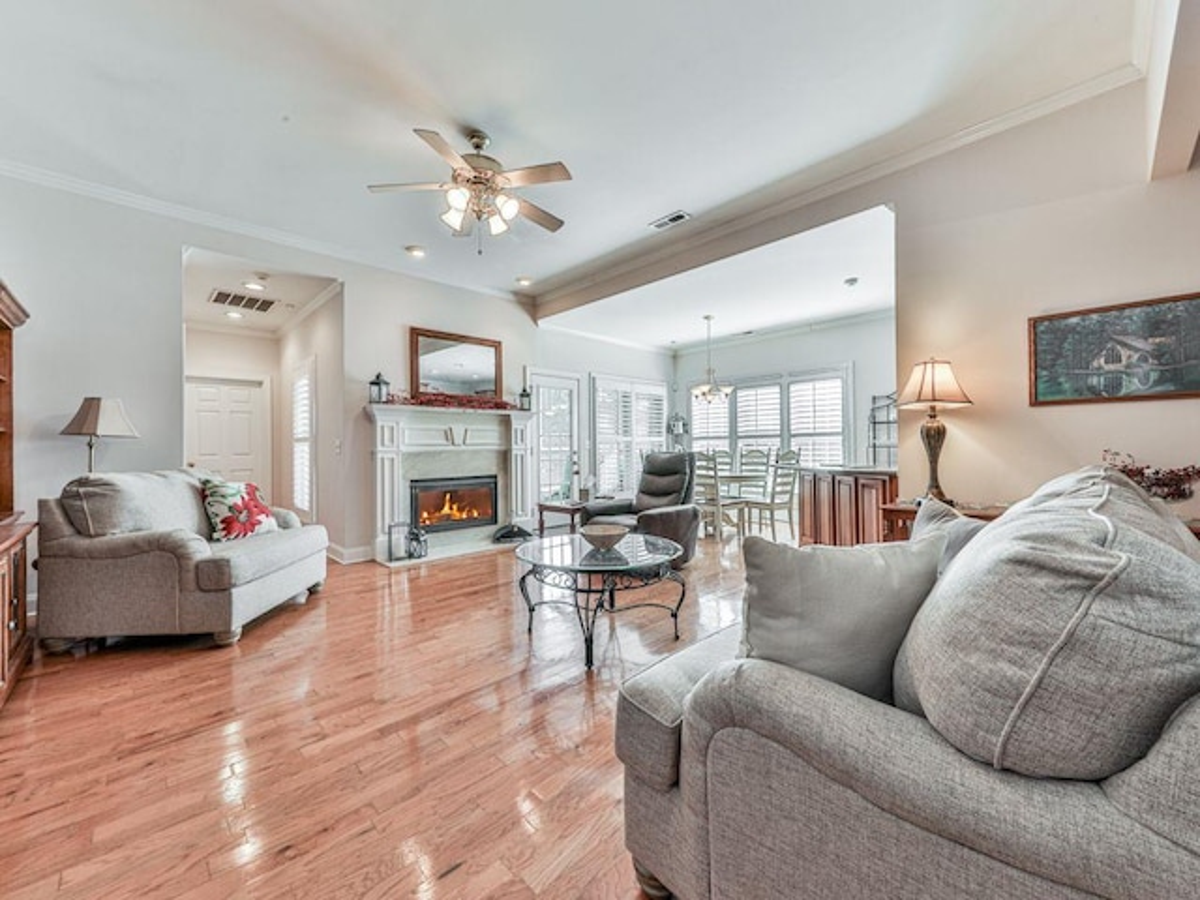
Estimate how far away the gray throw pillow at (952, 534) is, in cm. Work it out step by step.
Endpoints: (987, 521), (938, 575)
Real size ≈ 19.0 cm
Apparent size = √((987 - 938)² + (575 - 521)²) = 73 px
Focal length ≈ 520 px
Distance = focal length × real size / apparent size = 520 × 19.0 / 73 = 135.3 cm
